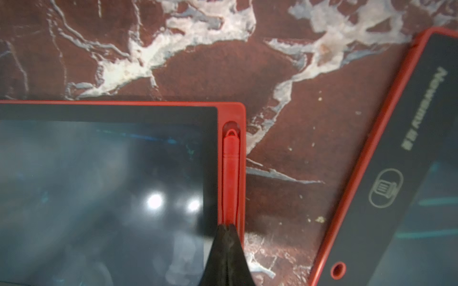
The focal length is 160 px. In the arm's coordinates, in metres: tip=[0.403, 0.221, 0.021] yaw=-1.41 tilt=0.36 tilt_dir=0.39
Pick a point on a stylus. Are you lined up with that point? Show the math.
Stylus: pixel (230, 171)
Where the gripper would land: (226, 227)
Gap right in the picture ~ 0.003 m
Gap up in the picture ~ 0.035 m
Picture right, in the arm's axes = (cos(yaw), sin(yaw)) = (cos(-1.41), sin(-1.41)) = (0.160, -0.987)
Picture up, in the arm's axes = (-sin(yaw), cos(yaw)) = (0.987, 0.160)
Move = gap right * picture right + gap up * picture up = 0.003 * (0.160, -0.987) + 0.035 * (0.987, 0.160) = (0.035, 0.003) m
Goal = tip + move = (0.403, 0.221) + (0.035, 0.003) = (0.438, 0.224) m
Distance to move = sqrt(0.035**2 + 0.003**2) = 0.035 m
Lined up (within 0.02 m)? 0.035 >= 0.02, so no
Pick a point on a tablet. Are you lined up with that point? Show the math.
Tablet: pixel (99, 186)
Where the gripper would land: (226, 227)
Gap right in the picture ~ -0.082 m
Gap up in the picture ~ 0.022 m
Picture right, in the arm's axes = (cos(yaw), sin(yaw)) = (cos(-1.41), sin(-1.41)) = (0.160, -0.987)
Picture up, in the arm's axes = (-sin(yaw), cos(yaw)) = (0.987, 0.160)
Move = gap right * picture right + gap up * picture up = -0.082 * (0.160, -0.987) + 0.022 * (0.987, 0.160) = (0.009, 0.084) m
Goal = tip + move = (0.403, 0.221) + (0.009, 0.084) = (0.412, 0.305) m
Distance to move = sqrt(0.009**2 + 0.084**2) = 0.084 m
Lined up (within 0.02 m)? 0.084 >= 0.02, so no
